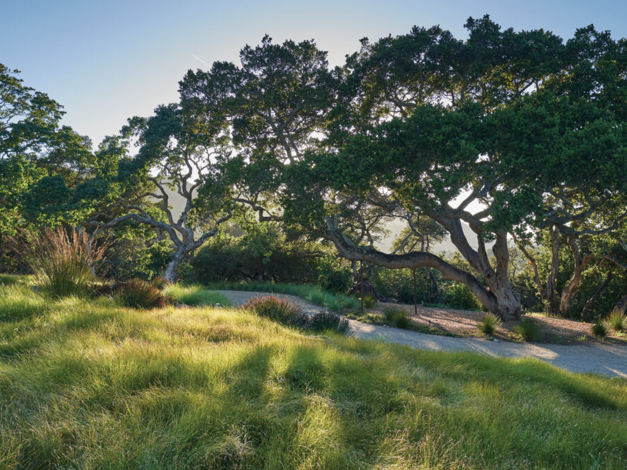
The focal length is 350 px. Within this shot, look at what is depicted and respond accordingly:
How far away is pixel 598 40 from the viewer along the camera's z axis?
9412 millimetres

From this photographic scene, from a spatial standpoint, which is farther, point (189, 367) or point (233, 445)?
point (189, 367)

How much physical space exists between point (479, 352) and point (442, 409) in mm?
4007

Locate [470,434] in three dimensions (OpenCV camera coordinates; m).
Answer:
(1.11, 1.41, 2.45)

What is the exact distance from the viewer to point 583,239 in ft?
45.5

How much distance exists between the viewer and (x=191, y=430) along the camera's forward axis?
216 centimetres

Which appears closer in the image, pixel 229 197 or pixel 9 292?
pixel 9 292

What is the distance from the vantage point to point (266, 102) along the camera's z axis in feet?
40.3

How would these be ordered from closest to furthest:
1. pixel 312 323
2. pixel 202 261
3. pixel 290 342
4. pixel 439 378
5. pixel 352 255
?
pixel 439 378 → pixel 290 342 → pixel 312 323 → pixel 352 255 → pixel 202 261

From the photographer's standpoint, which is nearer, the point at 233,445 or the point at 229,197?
the point at 233,445

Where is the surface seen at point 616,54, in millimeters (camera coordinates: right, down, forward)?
(8068, -4802, 9230)

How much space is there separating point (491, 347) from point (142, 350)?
674cm

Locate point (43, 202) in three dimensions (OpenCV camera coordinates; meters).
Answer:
(-10.50, -1.26, 13.62)

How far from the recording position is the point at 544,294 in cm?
1634

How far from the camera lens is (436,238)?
21.9 m

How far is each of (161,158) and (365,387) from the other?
16.2 meters

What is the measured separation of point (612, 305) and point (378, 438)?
702 inches

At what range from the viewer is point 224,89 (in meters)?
13.1

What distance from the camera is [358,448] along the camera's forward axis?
2267 mm

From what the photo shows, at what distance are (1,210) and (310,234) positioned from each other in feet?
43.0

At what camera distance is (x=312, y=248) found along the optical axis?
2020cm

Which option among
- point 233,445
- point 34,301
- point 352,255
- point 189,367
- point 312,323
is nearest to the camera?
point 233,445

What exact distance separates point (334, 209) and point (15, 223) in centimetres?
1417
